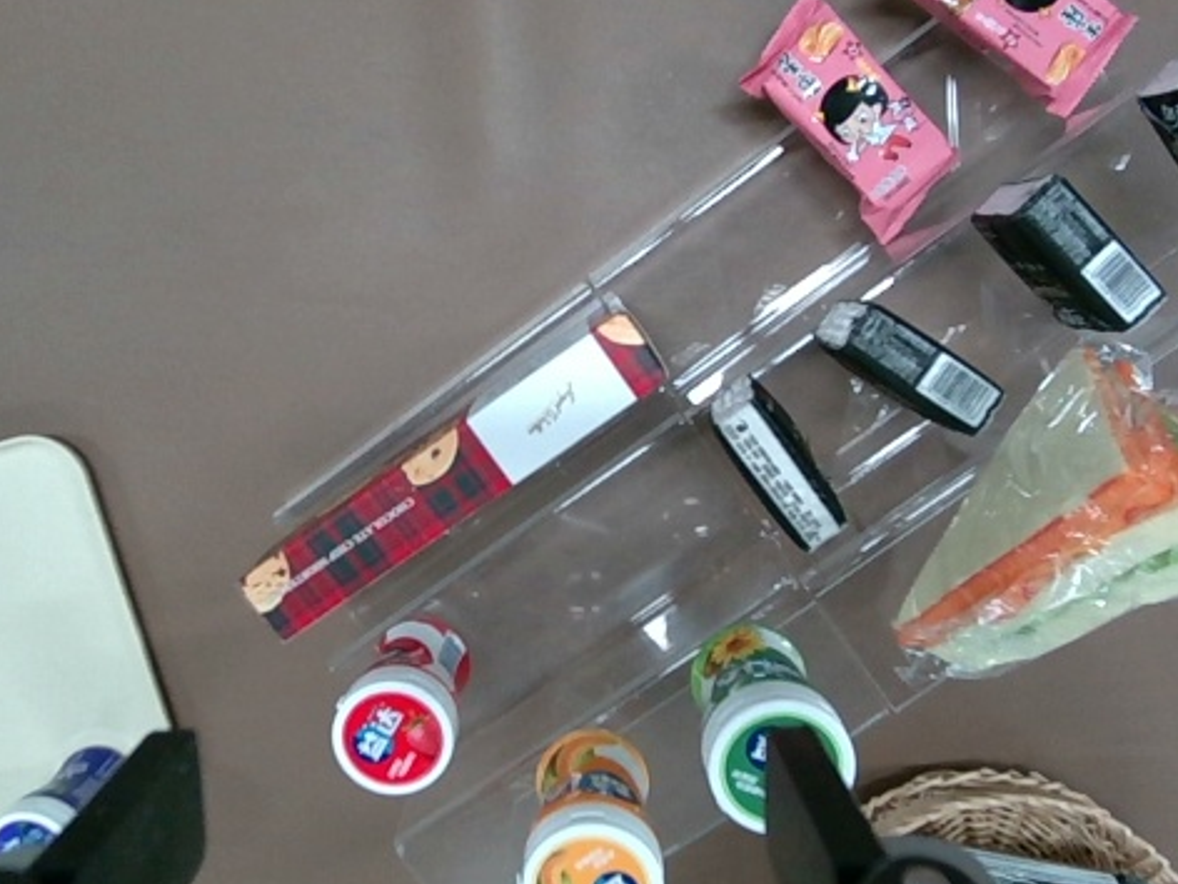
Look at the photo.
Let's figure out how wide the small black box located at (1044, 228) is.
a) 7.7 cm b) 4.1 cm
b) 4.1 cm
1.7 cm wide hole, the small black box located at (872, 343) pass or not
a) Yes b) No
b) No
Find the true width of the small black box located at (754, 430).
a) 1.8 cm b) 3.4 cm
b) 3.4 cm
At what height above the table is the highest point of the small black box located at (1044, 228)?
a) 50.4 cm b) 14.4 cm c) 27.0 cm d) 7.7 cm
b) 14.4 cm
